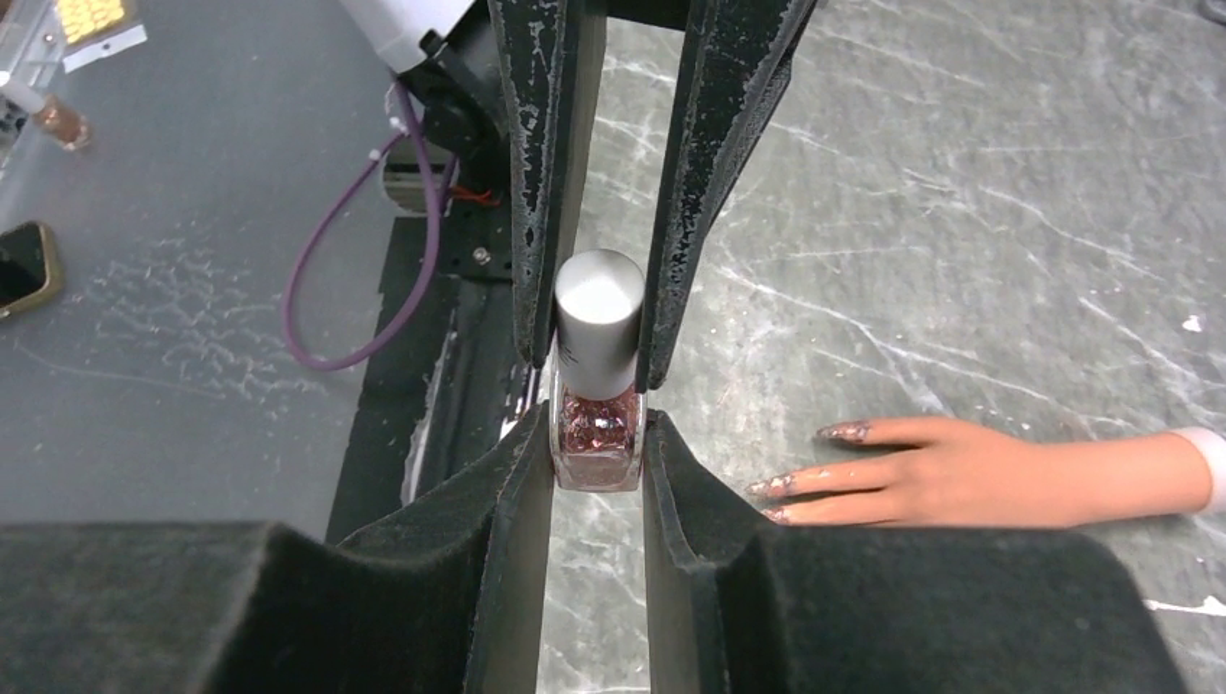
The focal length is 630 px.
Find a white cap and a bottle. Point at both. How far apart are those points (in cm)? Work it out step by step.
White cap: pixel (597, 288), depth ≈ 10.7 cm
Bottle: pixel (597, 408), depth ≈ 12.7 cm
Offset in the image plane ≈ 2.2 cm
Depth offset = 12.7 - 10.7 = 2.0 cm
Total distance = sqrt(offset in the image plane^2 + depth offset^2) = sqrt(2.2^2 + 2.0^2) = 3.0 cm
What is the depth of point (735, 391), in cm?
42.7
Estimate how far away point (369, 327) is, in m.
0.462
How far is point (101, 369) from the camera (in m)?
0.475
